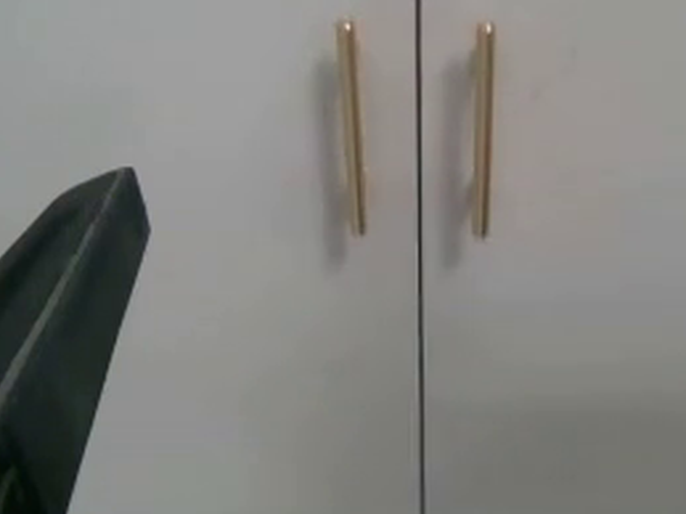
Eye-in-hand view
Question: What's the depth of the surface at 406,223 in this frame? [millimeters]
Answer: 604 mm

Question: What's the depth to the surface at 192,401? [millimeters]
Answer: 729 mm

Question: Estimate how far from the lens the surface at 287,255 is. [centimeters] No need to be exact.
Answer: 63 cm

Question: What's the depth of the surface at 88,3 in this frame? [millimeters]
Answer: 527 mm

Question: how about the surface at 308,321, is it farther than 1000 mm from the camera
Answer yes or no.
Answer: No

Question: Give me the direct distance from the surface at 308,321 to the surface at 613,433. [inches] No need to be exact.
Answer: 11 in

